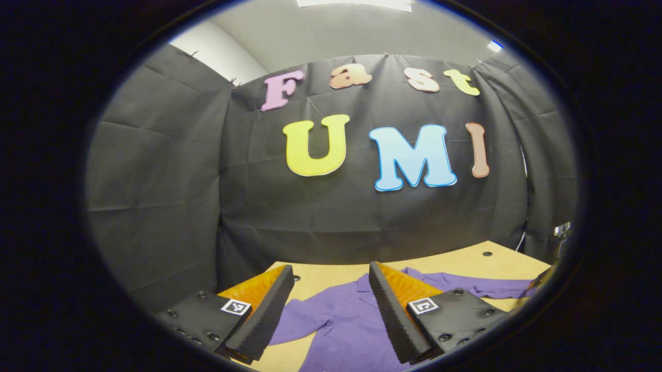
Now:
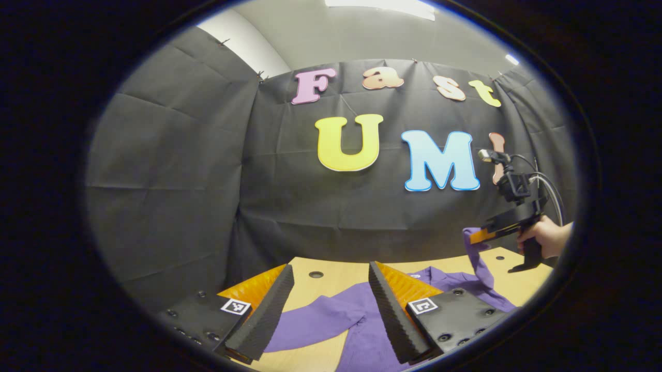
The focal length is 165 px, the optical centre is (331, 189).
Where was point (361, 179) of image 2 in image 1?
[331, 182]
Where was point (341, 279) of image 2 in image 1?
[316, 282]
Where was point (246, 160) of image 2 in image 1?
[223, 171]
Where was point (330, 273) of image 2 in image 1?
[306, 276]
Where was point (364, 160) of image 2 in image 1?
[332, 163]
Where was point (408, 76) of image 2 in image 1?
[377, 71]
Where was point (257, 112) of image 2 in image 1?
[230, 121]
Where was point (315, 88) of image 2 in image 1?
[283, 92]
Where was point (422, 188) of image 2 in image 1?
[393, 187]
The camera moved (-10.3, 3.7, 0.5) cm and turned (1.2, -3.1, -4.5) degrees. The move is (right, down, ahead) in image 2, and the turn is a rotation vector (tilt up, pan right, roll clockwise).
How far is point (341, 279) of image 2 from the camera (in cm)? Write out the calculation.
Match in image 1: (316, 282)
Lens distortion: too large to triangulate
Depth ≈ 55.3 cm
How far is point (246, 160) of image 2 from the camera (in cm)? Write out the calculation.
Match in image 1: (223, 171)
Lens distortion: too large to triangulate
Depth ≈ 97.0 cm
